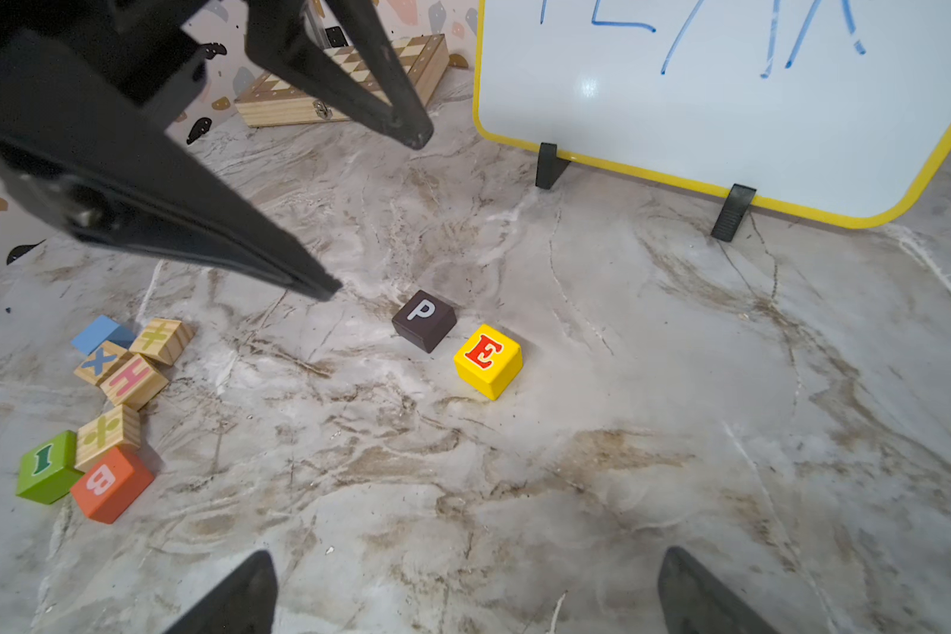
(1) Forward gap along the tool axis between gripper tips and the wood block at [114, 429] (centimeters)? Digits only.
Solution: 13.5
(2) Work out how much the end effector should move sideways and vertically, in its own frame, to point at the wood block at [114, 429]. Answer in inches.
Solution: 8.8 left, 2.7 down
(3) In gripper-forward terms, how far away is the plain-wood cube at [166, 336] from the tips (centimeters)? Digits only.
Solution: 19.7
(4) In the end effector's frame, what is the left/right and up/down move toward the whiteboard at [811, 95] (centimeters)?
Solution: 18.5 right, 10.3 up
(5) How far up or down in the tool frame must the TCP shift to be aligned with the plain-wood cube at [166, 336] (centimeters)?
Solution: 3.8 down
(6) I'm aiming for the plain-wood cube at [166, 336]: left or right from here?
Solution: left
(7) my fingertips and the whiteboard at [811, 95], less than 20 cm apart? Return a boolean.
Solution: false
